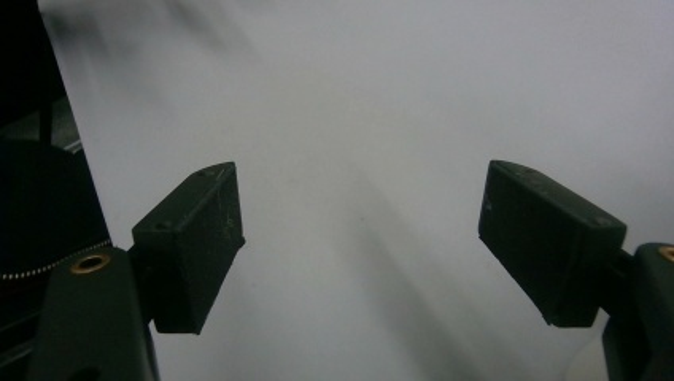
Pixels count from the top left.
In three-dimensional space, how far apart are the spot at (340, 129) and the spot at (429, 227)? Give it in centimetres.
8.1
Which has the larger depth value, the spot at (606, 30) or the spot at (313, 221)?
spot at (606, 30)
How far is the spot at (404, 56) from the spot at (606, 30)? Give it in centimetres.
12.8
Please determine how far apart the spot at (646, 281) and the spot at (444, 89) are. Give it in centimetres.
17.1
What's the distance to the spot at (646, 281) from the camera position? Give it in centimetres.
6.3
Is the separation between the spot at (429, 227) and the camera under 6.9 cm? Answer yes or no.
no
